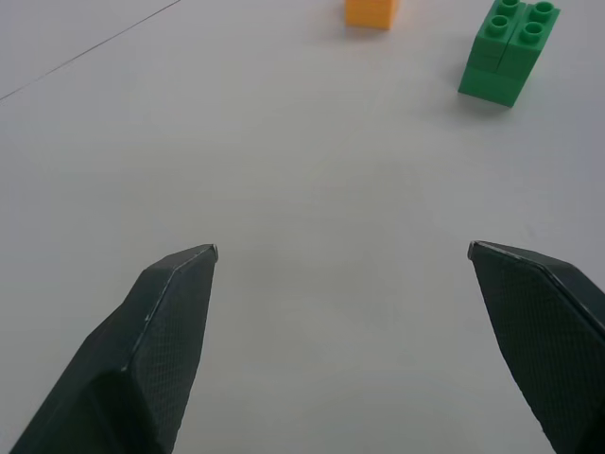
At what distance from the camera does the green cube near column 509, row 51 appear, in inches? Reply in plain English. Measured from the camera, the green cube near column 509, row 51 is 7.0 in away.
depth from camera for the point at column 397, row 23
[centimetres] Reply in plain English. In this image, the depth of the point at column 397, row 23 is roughly 23.8 cm.
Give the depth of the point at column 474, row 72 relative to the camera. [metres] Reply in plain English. The range from the camera to the point at column 474, row 72 is 0.195 m.
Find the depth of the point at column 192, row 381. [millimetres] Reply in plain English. In camera coordinates, the point at column 192, row 381 has a depth of 79 mm.
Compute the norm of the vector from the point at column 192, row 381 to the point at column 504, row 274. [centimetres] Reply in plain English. The 3D distance between the point at column 192, row 381 and the point at column 504, row 274 comes to 7.3 cm.
